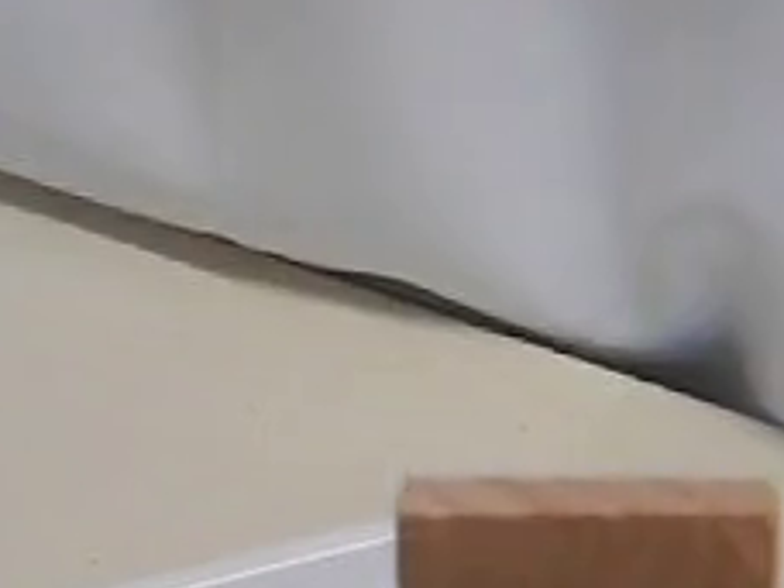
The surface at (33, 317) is 0 mm above the table.
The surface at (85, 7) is 62 mm above the table.
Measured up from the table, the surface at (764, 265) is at 42 mm.
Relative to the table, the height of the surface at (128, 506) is 0 mm.
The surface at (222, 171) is 28 mm above the table.
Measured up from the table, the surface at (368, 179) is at 38 mm.
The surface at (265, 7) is 74 mm above the table.
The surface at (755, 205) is 56 mm above the table.
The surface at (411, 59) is 70 mm above the table.
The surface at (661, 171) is 55 mm above the table.
